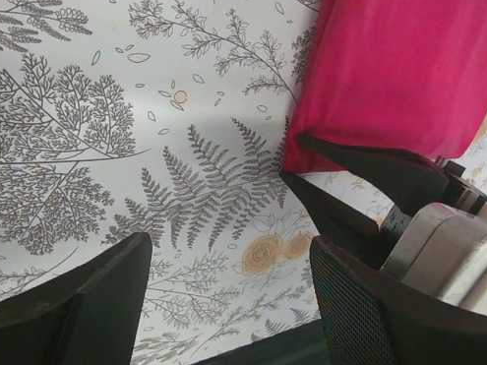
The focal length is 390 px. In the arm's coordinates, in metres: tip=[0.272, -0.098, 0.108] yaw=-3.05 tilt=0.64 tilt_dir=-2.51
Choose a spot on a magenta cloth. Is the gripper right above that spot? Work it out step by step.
Magenta cloth: at (420, 35)
Going straight down, the gripper lands at: (137, 151)
Gap right in the image ≈ 0.190 m
Gap up in the image ≈ 0.050 m
Image right, in the arm's axes = (cos(yaw), sin(yaw)) = (cos(-3.05), sin(-3.05)) = (-0.996, -0.091)
Image up, in the arm's axes = (-sin(yaw), cos(yaw)) = (0.091, -0.996)
Move = gap right × image right + gap up × image up = 0.190 × (-0.996, -0.091) + 0.050 × (0.091, -0.996) = (-0.185, -0.067) m
Goal = tip + move = (0.272, -0.098) + (-0.185, -0.067) = (0.087, -0.165) m
Distance to move = √((-0.185)² + (-0.067)²) = 0.197 m
Lined up (within 0.02 m)? 0.197 ≥ 0.02, so no
